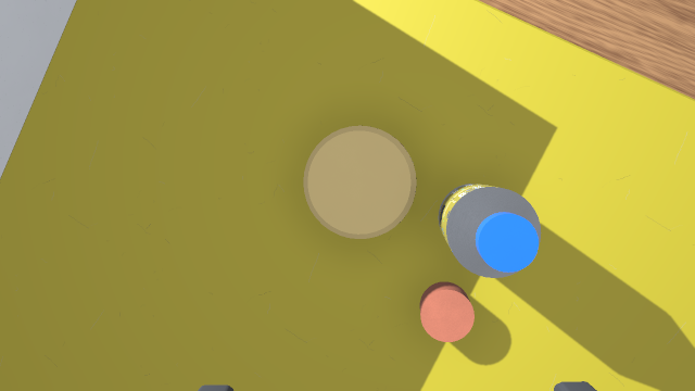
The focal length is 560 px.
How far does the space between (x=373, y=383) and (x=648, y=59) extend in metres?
1.008

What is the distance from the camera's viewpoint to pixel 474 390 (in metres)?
0.445

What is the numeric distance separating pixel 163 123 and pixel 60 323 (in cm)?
19.6

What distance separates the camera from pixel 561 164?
43.0cm

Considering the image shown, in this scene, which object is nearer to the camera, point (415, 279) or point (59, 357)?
point (415, 279)

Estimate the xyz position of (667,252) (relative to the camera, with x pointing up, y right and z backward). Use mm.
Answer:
(-43, 244, -424)

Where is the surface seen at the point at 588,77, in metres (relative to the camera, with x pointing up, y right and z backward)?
(0.090, 0.184, -0.425)

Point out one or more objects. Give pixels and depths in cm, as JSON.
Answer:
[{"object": "bottle", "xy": [494, 235], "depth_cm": 28.4}, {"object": "cylinder", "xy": [446, 312], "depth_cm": 41.4}, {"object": "can", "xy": [359, 181], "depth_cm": 41.2}]

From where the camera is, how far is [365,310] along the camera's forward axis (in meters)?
0.452

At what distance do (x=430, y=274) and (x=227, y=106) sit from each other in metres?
0.214

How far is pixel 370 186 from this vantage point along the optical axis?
0.412 meters

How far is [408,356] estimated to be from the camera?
0.449 metres

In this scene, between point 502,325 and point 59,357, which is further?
point 59,357

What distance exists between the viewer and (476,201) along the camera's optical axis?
321 millimetres

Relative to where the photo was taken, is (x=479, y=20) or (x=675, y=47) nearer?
(x=479, y=20)

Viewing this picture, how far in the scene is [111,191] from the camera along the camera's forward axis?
47.1cm

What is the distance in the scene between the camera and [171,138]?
463 mm

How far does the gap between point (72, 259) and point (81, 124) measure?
0.379ft
